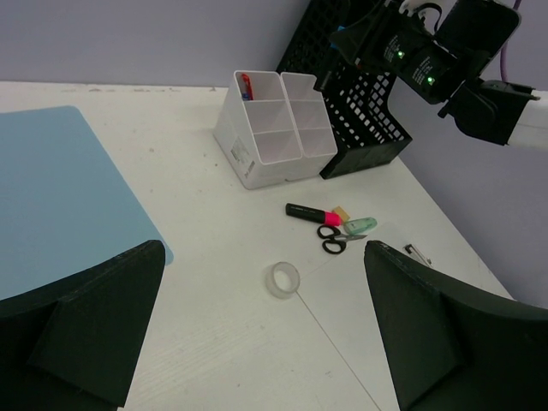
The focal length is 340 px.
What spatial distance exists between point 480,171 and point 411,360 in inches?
32.45

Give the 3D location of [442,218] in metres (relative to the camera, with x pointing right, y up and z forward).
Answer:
(0.402, -0.022, 0.807)

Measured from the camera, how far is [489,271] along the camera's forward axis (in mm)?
765

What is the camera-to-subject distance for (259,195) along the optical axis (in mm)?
589

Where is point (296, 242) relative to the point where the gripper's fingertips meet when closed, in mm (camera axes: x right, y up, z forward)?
(40, -39, 414)

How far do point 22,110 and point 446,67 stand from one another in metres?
0.575

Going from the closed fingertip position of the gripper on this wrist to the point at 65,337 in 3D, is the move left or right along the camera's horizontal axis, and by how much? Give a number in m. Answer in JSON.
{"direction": "left", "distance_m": 0.046}

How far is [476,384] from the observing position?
69 millimetres

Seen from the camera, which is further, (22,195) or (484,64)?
(22,195)

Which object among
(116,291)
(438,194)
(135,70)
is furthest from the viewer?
(438,194)

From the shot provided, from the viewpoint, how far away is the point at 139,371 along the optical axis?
1.178ft

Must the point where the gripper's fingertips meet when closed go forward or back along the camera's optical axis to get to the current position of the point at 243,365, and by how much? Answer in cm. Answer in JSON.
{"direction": "forward", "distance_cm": 26.0}

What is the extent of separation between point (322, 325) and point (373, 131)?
51.3 centimetres

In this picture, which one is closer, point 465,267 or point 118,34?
point 118,34

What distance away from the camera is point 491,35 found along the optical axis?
0.357m

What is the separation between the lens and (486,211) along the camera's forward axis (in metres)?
0.788

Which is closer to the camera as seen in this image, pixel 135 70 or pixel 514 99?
pixel 514 99

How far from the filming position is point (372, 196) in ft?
2.409

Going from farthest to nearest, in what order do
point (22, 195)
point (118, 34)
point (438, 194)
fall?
1. point (438, 194)
2. point (118, 34)
3. point (22, 195)

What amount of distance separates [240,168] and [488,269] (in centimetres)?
62.3

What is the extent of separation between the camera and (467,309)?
7.1 cm

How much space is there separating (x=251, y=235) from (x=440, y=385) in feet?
1.491

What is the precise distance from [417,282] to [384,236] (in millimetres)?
602

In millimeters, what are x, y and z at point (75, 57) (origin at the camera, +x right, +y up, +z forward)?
(-316, 239, 520)

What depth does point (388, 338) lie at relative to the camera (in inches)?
4.71

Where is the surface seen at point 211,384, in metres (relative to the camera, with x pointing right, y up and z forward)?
(-0.074, -0.200, 0.382)

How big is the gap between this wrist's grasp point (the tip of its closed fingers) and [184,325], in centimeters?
30.6
